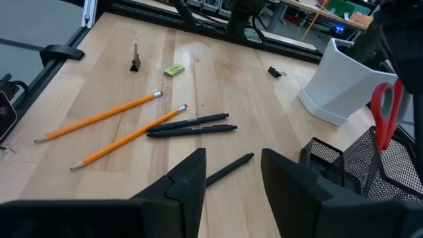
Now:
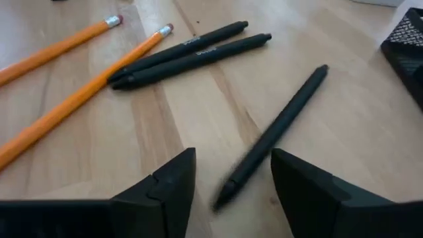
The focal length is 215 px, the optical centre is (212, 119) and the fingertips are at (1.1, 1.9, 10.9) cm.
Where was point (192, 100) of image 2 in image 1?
[180, 151]
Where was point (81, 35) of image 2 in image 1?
[139, 100]
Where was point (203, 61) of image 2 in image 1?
[193, 132]
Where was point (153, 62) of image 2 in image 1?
[169, 127]
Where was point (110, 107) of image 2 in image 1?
[143, 144]
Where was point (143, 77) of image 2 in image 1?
[162, 133]
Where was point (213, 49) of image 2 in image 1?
[201, 128]
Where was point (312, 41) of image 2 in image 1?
[261, 136]
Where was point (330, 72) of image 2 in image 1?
[253, 158]
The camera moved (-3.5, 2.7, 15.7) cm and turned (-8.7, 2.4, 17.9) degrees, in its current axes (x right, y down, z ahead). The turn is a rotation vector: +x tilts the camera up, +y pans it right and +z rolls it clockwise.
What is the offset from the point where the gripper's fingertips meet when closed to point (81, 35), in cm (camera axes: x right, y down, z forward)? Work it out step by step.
Same point in image 1: (139, 100)
Lens distortion: small
Without the rotation = (139, 100) rotated by (8.7, -2.4, -17.9) degrees = (120, 92)
Disparity in y = 92 − 35 = 57 px
Pixels from centre = 92 − 119 = -27 px
Depth = (focal length × move down − pixels from centre × move ahead) / disparity = (215 × 2.7 − (-27) × 15.7) / 57 = (580.5 − (-423.9)) / 57 = 1004.4 / 57 = 17.6 cm
Right of the camera ≈ -10.9 cm
Down from the camera ≈ -7.0 cm
Offset = (right, down, depth) − fingertips = (-10.9, -7.0, 17.6) − (1.1, 1.9, 10.9) = (-12.0, -8.9, 6.7) cm
Would closing now pinch that exact spot? no
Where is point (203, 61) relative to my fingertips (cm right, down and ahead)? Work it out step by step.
Same point in image 1: (193, 132)
Lens distortion: small
Without the rotation = (193, 132) rotated by (8.7, -2.4, -17.9) degrees = (184, 106)
Disparity in y = 106 − 61 = 45 px
Pixels from centre = 106 − 119 = -13 px
Depth = (focal length × move down − pixels from centre × move ahead) / disparity = (215 × 2.7 − (-13) × 15.7) / 45 = (580.5 − (-204.1)) / 45 = 784.6 / 45 = 17.4 cm
Right of the camera = (x − centre x) × depth / focal length = (203 − 212) × 17.4 / 215 = -0.7 cm
Down from the camera = (y − centre y) × depth / focal length = (61 − 119) × 17.4 / 215 = -4.7 cm
Offset = (right, down, depth) − fingertips = (-0.7, -4.7, 17.4) − (1.1, 1.9, 10.9) = (-1.8, -6.6, 6.5) cm
Would closing now pinch that exact spot? no
